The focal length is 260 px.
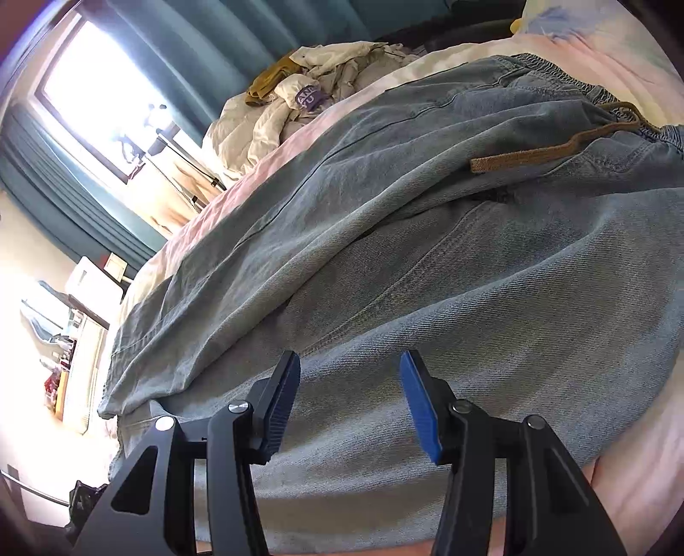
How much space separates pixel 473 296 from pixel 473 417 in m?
0.087

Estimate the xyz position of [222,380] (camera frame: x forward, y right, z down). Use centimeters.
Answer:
(23.1, -12.7, 9.4)

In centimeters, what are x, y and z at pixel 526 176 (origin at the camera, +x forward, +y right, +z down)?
(15.4, 13.8, -8.6)

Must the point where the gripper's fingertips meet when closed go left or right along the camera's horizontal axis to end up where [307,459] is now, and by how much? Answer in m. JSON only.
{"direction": "left", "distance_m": 0.028}

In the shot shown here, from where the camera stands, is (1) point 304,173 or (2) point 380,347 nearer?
(2) point 380,347

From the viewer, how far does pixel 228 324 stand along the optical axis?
230 millimetres

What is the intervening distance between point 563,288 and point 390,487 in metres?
0.147

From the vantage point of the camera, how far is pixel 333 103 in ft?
2.431

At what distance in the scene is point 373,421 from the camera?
0.141 meters

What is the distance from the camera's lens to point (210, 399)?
230 mm

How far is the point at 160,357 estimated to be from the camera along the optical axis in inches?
12.08

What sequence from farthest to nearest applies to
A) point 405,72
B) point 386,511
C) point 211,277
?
point 405,72 → point 211,277 → point 386,511

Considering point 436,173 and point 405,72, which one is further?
point 405,72

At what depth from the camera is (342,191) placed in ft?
0.828

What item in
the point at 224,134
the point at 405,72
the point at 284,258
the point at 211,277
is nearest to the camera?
the point at 284,258

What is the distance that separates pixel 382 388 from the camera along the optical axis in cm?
15.0

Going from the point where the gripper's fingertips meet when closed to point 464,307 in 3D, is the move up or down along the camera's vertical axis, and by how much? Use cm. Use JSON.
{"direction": "up", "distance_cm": 2.5}

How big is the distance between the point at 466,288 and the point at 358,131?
0.246m

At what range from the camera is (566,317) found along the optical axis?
4.12 inches

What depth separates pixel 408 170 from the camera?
215mm

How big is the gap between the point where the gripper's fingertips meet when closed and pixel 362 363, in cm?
3.5

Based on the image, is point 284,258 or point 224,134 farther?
point 224,134

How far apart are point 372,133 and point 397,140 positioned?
4.3 centimetres

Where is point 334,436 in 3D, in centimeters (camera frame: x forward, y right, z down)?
(14.8, -0.9, 9.5)

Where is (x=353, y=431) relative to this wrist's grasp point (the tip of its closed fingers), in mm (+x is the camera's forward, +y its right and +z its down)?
(14, 2, 52)

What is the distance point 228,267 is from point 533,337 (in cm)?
32.5

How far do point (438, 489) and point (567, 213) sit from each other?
0.189m
